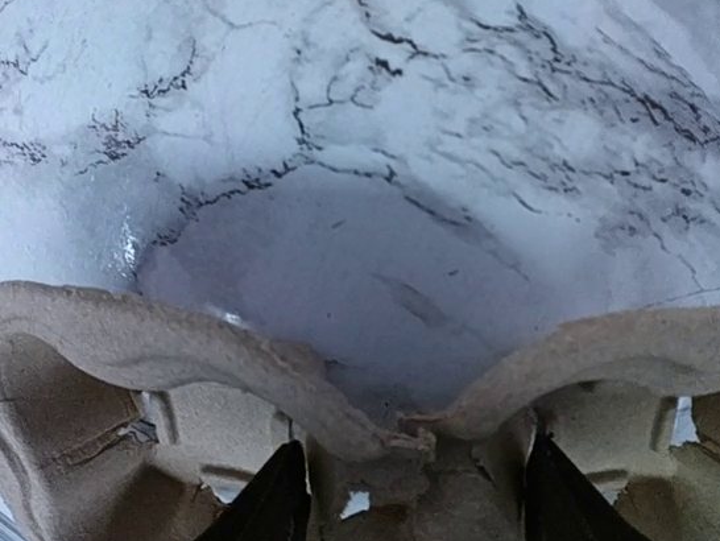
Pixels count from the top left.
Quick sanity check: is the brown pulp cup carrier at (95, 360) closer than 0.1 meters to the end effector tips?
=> Yep.
